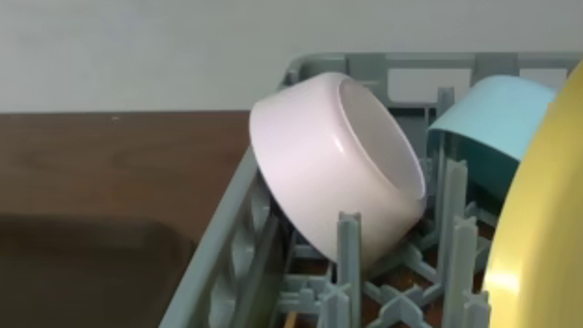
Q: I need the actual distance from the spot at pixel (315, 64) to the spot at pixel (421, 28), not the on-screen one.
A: Estimated: 16.6 centimeters.
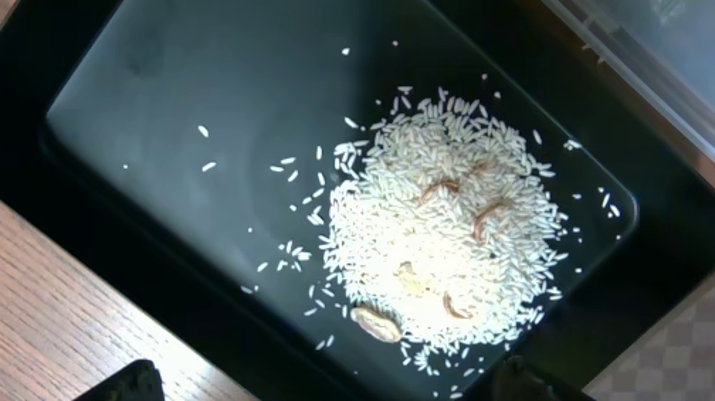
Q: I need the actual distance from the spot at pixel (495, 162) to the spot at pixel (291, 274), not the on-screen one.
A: Estimated: 11.0 centimeters.
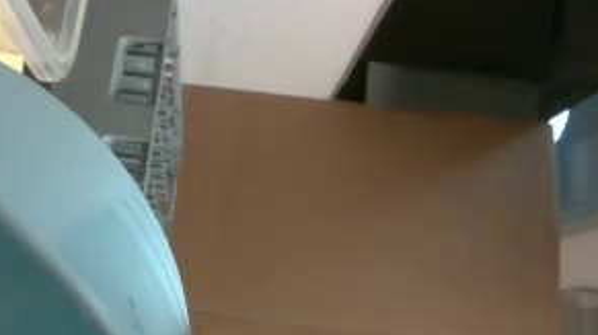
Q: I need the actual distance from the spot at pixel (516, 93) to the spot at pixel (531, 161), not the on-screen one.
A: Estimated: 17.0 centimeters.
